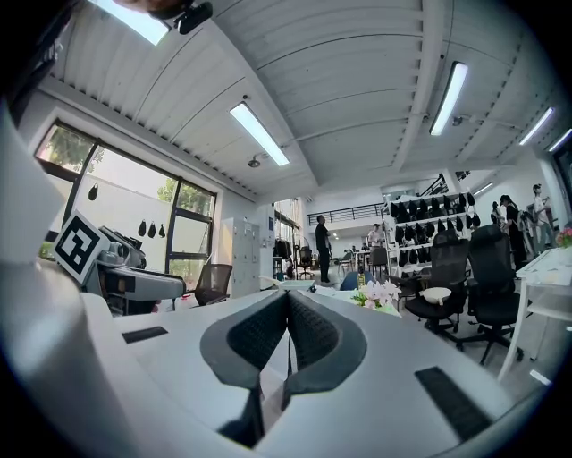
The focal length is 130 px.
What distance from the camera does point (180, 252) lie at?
7.343 ft

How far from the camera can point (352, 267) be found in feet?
15.874

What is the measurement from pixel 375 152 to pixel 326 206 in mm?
3160

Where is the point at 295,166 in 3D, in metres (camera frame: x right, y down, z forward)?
(0.170, -1.274, 2.780)

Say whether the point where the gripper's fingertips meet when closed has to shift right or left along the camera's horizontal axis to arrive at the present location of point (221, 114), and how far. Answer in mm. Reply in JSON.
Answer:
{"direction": "left", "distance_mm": 896}

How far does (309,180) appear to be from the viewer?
3.353 m

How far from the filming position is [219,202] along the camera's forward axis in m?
2.922

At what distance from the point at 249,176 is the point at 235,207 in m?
0.868

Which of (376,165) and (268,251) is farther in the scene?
(268,251)

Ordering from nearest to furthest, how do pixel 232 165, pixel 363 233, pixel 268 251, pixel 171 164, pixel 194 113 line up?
pixel 194 113, pixel 171 164, pixel 232 165, pixel 268 251, pixel 363 233

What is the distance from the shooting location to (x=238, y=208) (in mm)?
3393

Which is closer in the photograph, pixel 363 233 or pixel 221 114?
pixel 221 114

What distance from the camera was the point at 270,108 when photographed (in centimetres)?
131.3

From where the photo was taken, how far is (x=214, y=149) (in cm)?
208.1

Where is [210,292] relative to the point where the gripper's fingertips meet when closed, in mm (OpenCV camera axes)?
(-895, 734, 1260)

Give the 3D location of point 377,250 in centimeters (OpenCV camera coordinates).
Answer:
(212.4, 59.3, 282.4)

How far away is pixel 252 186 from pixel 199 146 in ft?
5.646

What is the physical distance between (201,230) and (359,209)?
513.5 cm

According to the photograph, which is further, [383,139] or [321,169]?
[321,169]

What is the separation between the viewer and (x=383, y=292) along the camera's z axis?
1.354 ft

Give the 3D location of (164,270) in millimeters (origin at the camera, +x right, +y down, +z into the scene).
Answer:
(-2214, 804, 1863)

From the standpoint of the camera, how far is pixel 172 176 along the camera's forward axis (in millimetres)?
2098

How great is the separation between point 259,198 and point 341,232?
3427mm

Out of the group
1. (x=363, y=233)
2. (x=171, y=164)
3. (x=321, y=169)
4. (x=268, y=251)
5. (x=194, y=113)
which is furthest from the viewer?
(x=363, y=233)

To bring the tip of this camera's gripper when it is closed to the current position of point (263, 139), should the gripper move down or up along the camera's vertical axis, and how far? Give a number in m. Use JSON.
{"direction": "up", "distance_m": 1.196}

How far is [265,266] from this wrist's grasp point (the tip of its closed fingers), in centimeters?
340.5

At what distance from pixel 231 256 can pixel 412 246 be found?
10.676 ft
